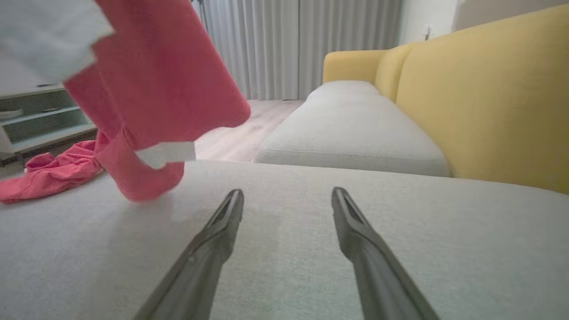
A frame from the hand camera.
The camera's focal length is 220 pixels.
Find the real distance, not the image one, between the surface at 474,242 and the surface at 146,61. Answer in meters. Answer in JSON.
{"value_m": 0.400}

Does the surface at 514,229 fall at a range of less than 0.1 metres from the camera? Answer in JSON.
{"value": false}

What's the distance to the surface at 146,61 from the camera position? Answer in meters. Answer in JSON.
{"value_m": 0.218}

checking depth order, the surface at 344,85 or the surface at 115,213 nearer the camera? Answer in JSON.
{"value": "surface at 115,213"}

Need depth of the surface at 474,242 from the camera. Answer in meters. Answer in JSON.
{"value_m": 0.236}

What is the distance between the camera and the surface at 162,152? Answer in meters. Answer in JSON.
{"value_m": 0.260}

From the camera, how far is the surface at 260,34? Answer in meters. Answer in JSON.
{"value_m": 3.424}

